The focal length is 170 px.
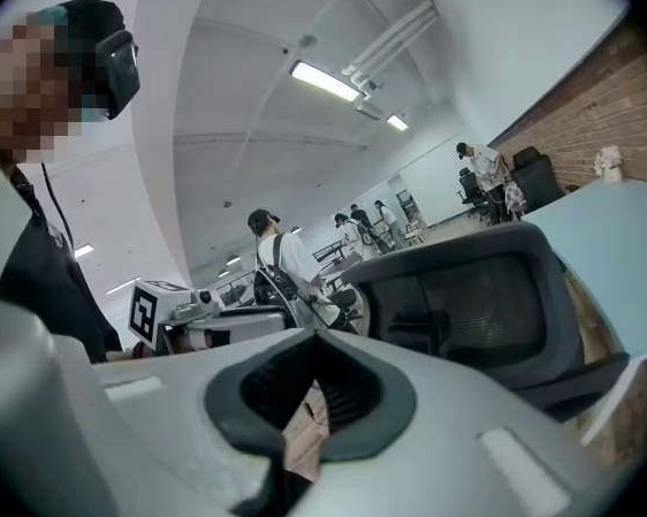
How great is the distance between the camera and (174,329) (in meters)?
0.160

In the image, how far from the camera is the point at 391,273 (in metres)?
0.214

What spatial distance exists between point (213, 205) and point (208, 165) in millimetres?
1336

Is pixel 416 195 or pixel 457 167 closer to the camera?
pixel 457 167

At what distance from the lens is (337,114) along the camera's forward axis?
308.6 cm

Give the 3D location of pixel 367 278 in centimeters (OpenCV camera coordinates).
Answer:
(6.7, 3.0, 25.9)

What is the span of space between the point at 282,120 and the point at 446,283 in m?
3.633

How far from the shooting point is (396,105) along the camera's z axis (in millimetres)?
3042

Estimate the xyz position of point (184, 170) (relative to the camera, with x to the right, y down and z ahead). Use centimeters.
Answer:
(-252.5, -155.6, 236.5)

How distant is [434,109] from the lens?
3.769m

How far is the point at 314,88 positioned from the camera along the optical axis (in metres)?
2.144

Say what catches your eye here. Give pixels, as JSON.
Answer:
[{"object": "backpack", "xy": [279, 276]}]

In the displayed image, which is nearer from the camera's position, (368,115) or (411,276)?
(411,276)

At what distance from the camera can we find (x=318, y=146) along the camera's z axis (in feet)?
12.789

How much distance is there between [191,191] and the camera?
2953mm

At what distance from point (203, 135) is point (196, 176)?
989mm

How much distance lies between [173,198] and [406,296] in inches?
70.49

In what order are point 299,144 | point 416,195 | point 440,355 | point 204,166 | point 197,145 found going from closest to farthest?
point 440,355, point 197,145, point 204,166, point 299,144, point 416,195
